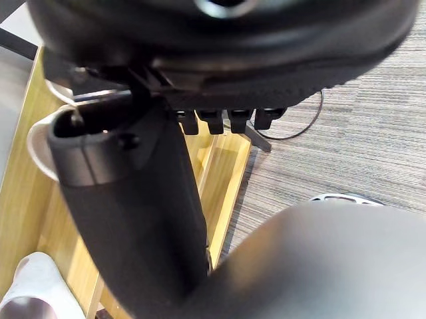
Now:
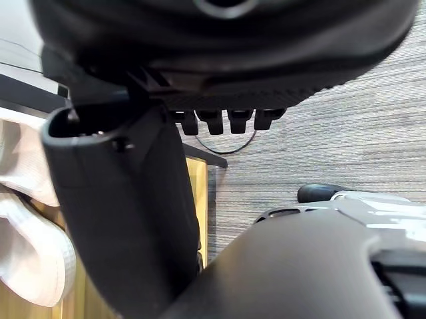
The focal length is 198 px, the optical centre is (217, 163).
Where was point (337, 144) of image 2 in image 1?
[397, 160]
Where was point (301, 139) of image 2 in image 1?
[358, 145]
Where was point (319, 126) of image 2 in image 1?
[384, 136]
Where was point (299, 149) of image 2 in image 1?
[352, 155]
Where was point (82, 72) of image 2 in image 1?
on the gripper
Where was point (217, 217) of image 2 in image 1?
[246, 197]
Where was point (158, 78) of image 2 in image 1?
on the gripper
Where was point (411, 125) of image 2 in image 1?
out of view
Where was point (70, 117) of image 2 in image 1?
on the gripper
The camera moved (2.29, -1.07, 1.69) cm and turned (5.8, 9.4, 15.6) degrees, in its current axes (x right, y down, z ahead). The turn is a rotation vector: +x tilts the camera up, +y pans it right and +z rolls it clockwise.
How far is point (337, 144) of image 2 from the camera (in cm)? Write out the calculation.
Match in image 1: (397, 160)
Lens distortion: small
Corrected for the turn = (397, 160) rotated by (-5.8, -9.4, -15.6) degrees = (340, 141)
Parallax in x = 340 − 337 = 3 px, too small to triangulate
Depth ≈ 49.3 cm
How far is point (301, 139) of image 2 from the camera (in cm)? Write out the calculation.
Match in image 1: (358, 145)
Lens distortion: small
Corrected for the turn = (358, 145) rotated by (-5.8, -9.4, -15.6) degrees = (307, 136)
Parallax in x = 307 − 301 = 6 px, too small to triangulate
Depth ≈ 53.0 cm
